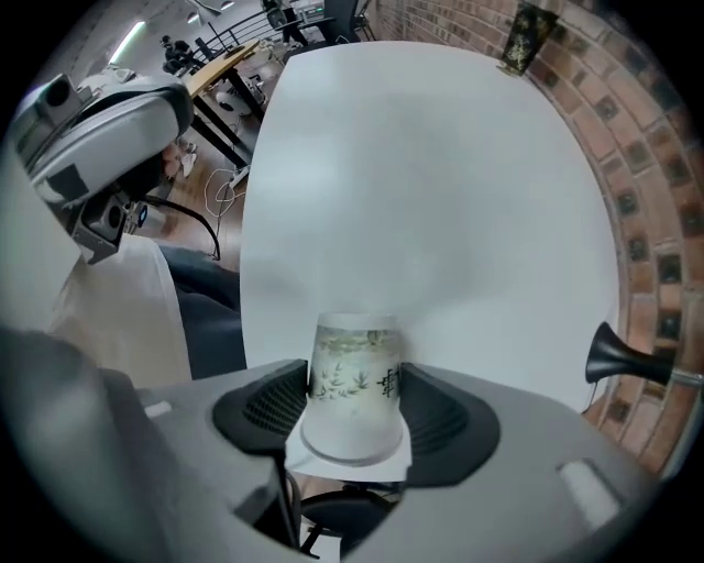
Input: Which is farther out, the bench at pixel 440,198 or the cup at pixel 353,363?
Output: The more distant is the bench.
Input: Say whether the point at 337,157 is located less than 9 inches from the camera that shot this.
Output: Yes.
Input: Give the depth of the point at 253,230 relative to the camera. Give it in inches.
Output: About 6.5 inches from the camera.
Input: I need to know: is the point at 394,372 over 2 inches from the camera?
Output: Yes.
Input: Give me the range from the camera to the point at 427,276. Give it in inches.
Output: It's about 5.5 inches away.
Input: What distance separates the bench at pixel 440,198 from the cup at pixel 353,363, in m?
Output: Looks like 0.162 metres.
